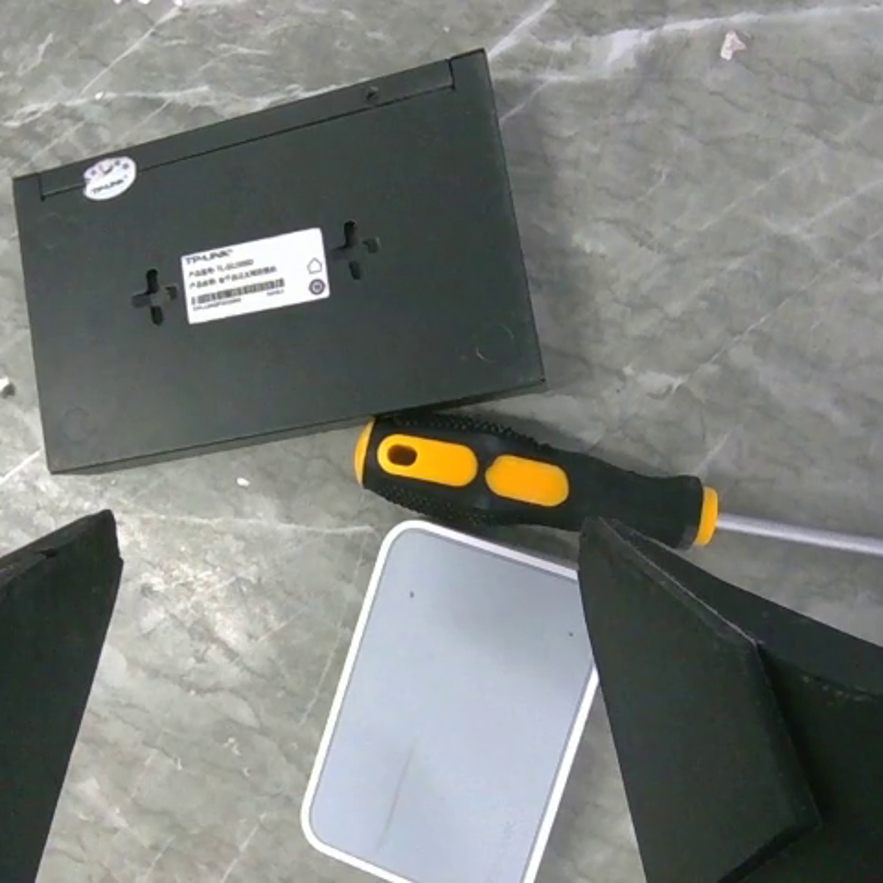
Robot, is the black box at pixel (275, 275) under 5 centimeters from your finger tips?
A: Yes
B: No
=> B
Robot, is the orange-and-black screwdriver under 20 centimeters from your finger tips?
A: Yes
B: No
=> A
